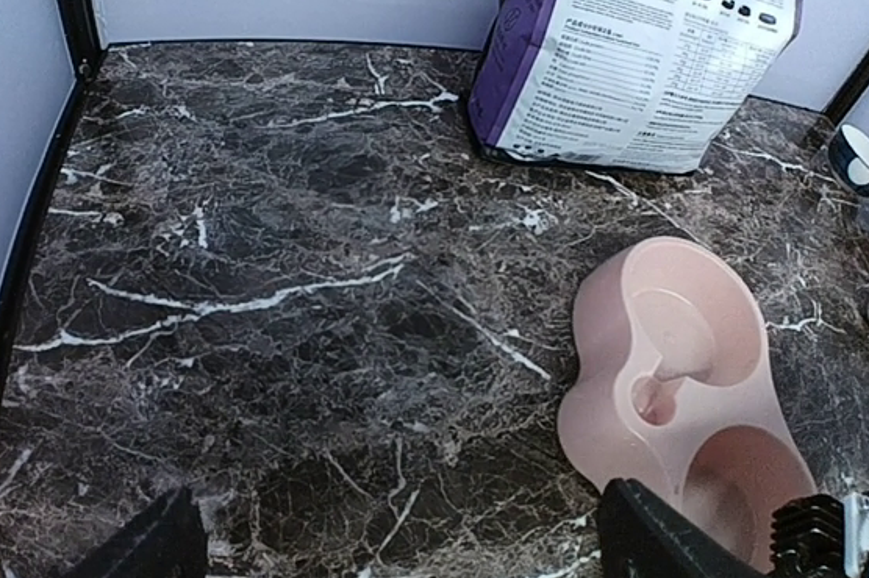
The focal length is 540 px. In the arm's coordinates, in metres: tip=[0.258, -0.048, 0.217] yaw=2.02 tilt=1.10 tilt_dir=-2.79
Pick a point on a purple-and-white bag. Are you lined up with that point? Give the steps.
Purple-and-white bag: pixel (640, 14)
Spot straight below the gripper: (332, 568)
Gap right in the picture: about 0.192 m
Gap up in the picture: about 0.326 m
Picture right, in the arm's axes = (cos(yaw), sin(yaw)) = (cos(2.02), sin(2.02)) = (-0.434, 0.901)
Picture up, in the arm's axes = (-sin(yaw), cos(yaw)) = (-0.901, -0.434)
Move = gap right * picture right + gap up * picture up = 0.192 * (-0.434, 0.901) + 0.326 * (-0.901, -0.434) = (-0.377, 0.032) m
Target = tip + move = (0.258, -0.048) + (-0.377, 0.032) = (-0.119, -0.016) m
Distance to move = sqrt((-0.377)^2 + 0.032^2) = 0.378 m
Lined up (within 0.02 m)? 0.378 >= 0.02, so no
